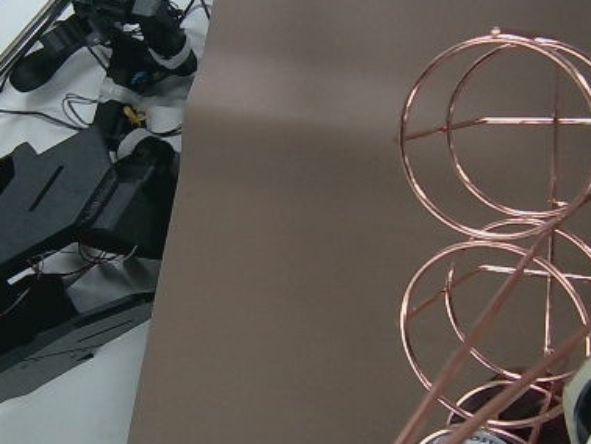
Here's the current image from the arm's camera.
<question>Distance to the spot at pixel <80, 435> exceeds distance to the spot at pixel <246, 219> by how much? Tell me briefly.</question>
<answer>Roughly 165 mm farther from the camera.</answer>
<question>Distance to the spot at pixel <124, 357> exceeds distance to the spot at pixel <407, 19> by how much? Tell me briefly.</question>
<answer>Roughly 191 mm farther from the camera.</answer>
<question>Distance to the spot at pixel <161, 235> exceeds distance to the spot at pixel <391, 382> by how much? Tell me briefly.</question>
<answer>Roughly 109 mm farther from the camera.</answer>
<question>How far off is the spot at pixel <510, 150> from whoever took this picture? Tell me briefly.</question>
<answer>That's 532 mm.</answer>
<question>Straight-line distance, the spot at pixel <124, 357> to the spot at pixel <391, 382>? Tell me briefly.</question>
<answer>Roughly 320 mm in a straight line.</answer>
